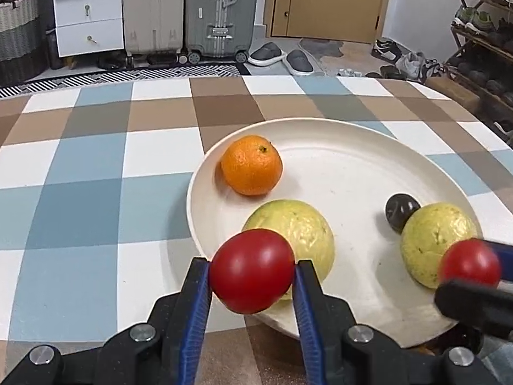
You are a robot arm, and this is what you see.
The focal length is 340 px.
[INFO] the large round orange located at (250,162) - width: 1.5 inches
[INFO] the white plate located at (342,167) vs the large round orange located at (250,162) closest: the large round orange
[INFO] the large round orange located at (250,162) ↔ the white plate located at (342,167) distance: 3.6 inches
